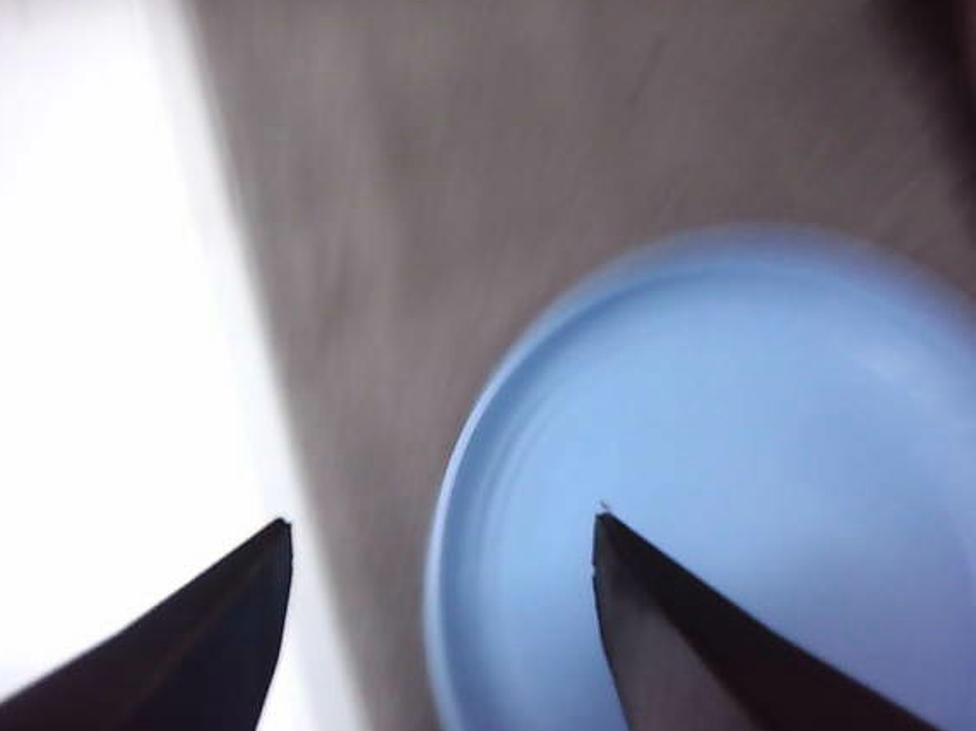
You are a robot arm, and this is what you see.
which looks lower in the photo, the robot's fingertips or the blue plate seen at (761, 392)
The robot's fingertips are lower in the photo.
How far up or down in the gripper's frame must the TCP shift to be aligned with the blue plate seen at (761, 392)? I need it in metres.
Move 0.027m down.
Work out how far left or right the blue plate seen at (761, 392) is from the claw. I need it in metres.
I'd say 0.100m right.
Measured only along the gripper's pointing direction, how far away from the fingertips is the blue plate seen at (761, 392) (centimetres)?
Approximately 12.0cm.
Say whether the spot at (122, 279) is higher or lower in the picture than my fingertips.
In the picture, the spot at (122, 279) appears higher than the fingertips.
